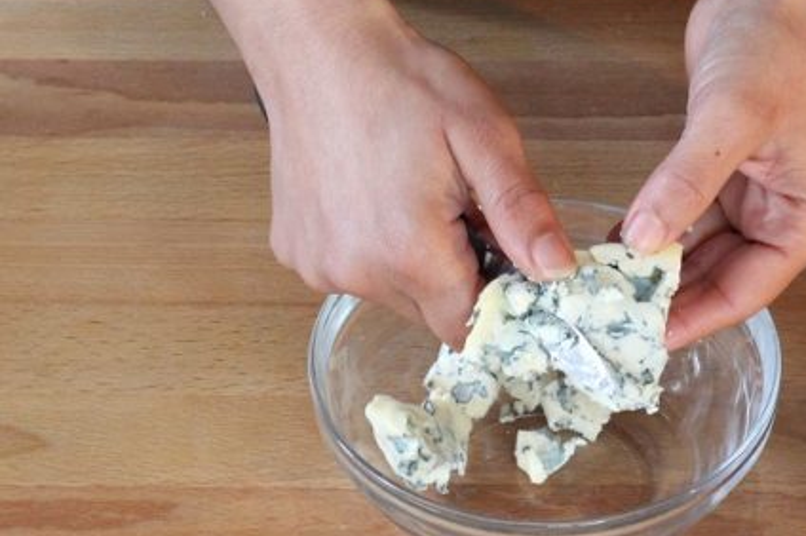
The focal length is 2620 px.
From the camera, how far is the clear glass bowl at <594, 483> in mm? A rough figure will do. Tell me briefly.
Looks like 1016mm.
